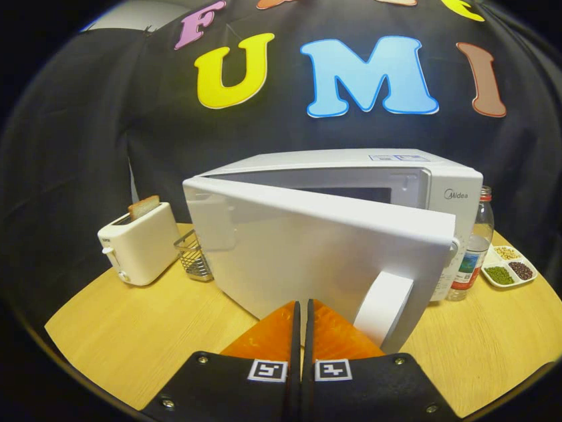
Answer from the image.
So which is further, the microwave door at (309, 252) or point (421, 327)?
point (421, 327)
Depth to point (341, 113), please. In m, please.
0.505
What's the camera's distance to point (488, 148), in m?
0.372
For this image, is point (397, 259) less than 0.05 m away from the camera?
no
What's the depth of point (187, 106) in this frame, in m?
0.649
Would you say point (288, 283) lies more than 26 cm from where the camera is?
no
